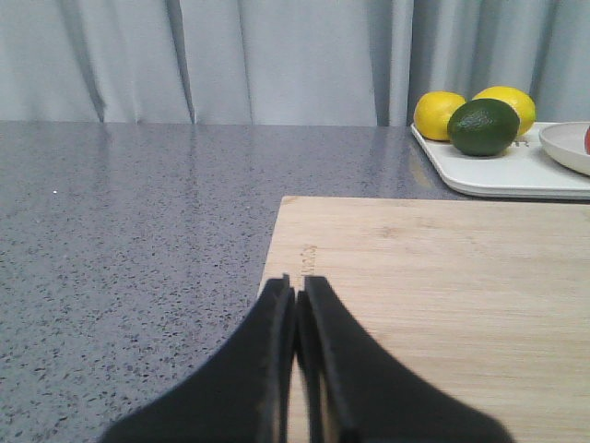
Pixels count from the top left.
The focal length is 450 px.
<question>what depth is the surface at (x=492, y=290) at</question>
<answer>In camera coordinates, the surface at (x=492, y=290) has a depth of 25.3 centimetres.</answer>
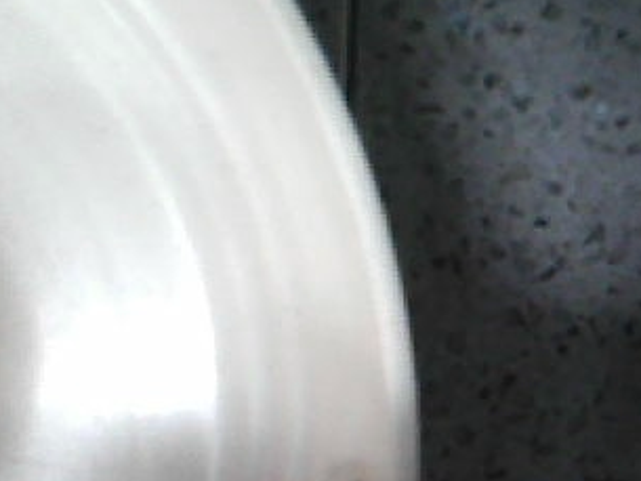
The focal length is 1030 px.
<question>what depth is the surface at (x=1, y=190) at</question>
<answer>In camera coordinates, the surface at (x=1, y=190) has a depth of 14.8 centimetres.</answer>
